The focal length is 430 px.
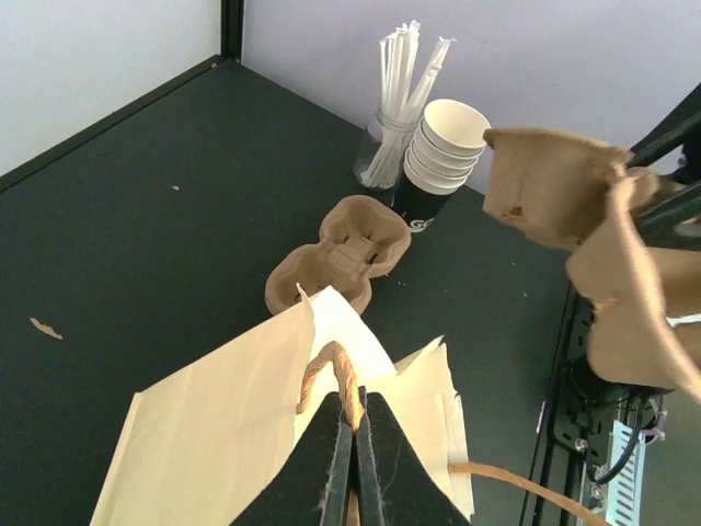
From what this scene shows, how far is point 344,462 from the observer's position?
6.3 centimetres

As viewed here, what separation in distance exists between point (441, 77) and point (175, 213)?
461 mm

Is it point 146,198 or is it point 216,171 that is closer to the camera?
point 146,198

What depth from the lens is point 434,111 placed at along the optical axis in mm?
521

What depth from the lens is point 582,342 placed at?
590 mm

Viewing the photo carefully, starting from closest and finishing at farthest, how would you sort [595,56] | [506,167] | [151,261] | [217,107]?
[506,167] < [151,261] < [595,56] < [217,107]

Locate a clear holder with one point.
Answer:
(379, 164)

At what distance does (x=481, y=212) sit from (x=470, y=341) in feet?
0.81

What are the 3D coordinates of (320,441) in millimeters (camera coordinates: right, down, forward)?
(-5, 28, 68)

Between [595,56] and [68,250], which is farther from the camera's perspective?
[595,56]

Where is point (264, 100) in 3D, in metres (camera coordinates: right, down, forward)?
(-0.151, -0.284, 0.740)

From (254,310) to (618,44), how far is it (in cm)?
57.9

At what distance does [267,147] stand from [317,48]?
0.731 ft

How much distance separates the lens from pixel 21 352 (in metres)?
0.42

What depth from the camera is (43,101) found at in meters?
0.54

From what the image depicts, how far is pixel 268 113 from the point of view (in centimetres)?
72.2

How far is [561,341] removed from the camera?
0.59 metres

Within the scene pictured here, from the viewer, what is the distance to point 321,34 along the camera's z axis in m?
0.73
